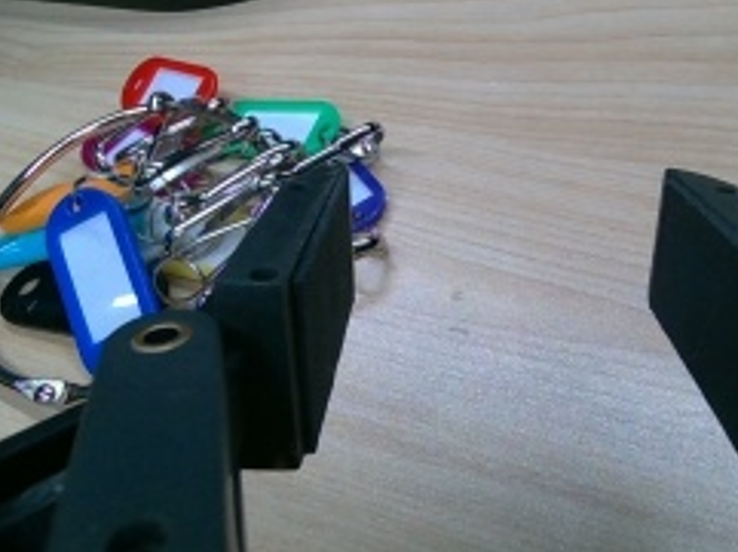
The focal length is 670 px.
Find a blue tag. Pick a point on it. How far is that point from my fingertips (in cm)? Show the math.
Where the fingertips would meet: pixel (501, 234), depth ≈ 11.2 cm
Blue tag: pixel (99, 271), depth ≈ 15.2 cm
Forward = object depth - fingertip depth = 15.2 - 11.2 = 4.0 cm
Right of the fingertips ≈ -8.9 cm
Down from the fingertips ≈ 1.1 cm
Distance = √(forward² + right² + down²) = √(4.0² + (-8.9)² + 1.1²) = 9.8 cm
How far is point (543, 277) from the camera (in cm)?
15.9
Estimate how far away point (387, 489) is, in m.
0.130
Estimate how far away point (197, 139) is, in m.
0.189
